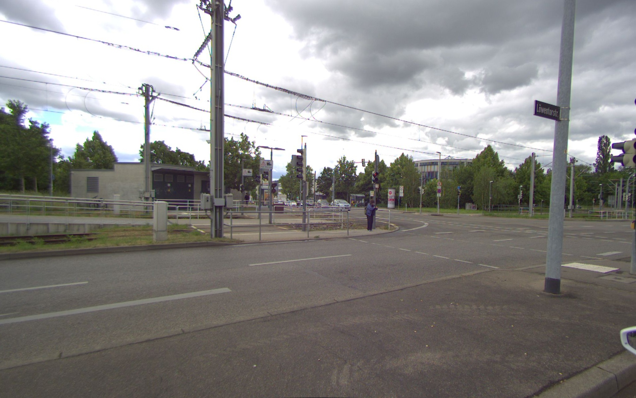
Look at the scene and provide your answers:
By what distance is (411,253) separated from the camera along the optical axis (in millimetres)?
8952

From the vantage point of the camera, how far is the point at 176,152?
59.2 m

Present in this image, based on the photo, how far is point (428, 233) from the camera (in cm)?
1467

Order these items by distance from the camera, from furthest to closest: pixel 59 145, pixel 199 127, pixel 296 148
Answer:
pixel 59 145, pixel 199 127, pixel 296 148

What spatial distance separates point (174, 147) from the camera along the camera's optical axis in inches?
2317

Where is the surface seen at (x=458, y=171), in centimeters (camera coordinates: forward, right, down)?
(6638, 2803, -581)

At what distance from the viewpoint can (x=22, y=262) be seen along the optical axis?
6946 mm

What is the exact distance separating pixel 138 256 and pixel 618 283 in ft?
32.6

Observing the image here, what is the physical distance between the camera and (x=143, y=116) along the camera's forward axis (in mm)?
21929

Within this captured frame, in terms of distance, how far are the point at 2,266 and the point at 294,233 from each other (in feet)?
27.1

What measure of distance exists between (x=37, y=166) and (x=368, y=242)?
26932 mm

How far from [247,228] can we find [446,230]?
9.64m

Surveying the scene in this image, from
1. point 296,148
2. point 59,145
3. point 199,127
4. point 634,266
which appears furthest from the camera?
point 59,145

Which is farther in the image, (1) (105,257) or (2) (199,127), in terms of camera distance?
(2) (199,127)

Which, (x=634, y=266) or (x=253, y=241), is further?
(x=253, y=241)

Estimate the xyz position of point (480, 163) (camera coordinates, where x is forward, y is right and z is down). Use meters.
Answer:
(55.72, 27.35, -6.24)

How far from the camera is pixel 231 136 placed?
31.5 metres

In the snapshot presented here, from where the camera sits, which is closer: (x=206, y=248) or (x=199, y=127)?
(x=206, y=248)

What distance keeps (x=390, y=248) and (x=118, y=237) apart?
885cm

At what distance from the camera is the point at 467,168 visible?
64.4m

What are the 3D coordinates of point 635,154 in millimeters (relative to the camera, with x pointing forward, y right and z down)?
(6777, 6539, -938)

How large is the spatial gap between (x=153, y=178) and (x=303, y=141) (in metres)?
17.8

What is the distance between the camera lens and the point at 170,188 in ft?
95.4
